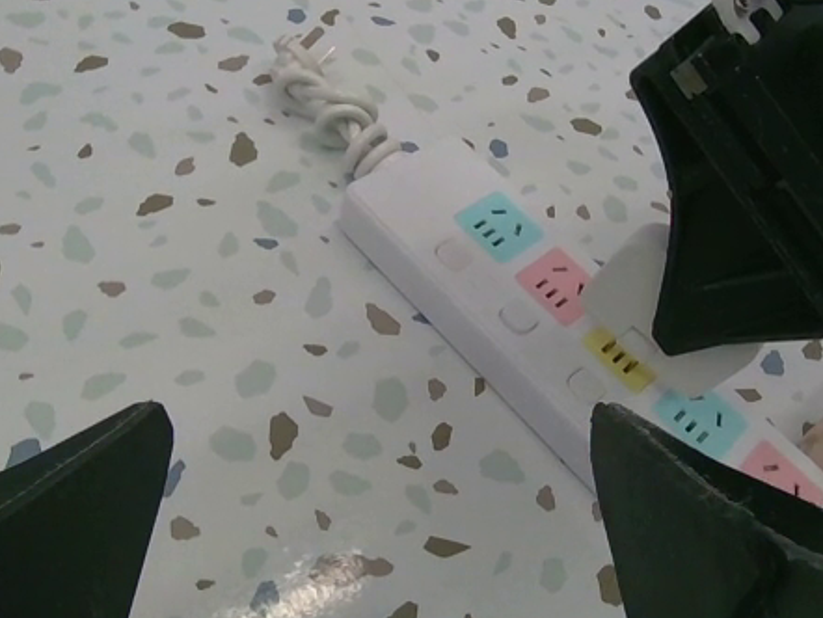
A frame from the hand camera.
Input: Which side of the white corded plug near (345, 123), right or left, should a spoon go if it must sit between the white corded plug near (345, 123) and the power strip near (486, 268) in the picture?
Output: right
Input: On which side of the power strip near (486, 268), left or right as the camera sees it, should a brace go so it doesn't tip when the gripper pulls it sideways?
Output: left
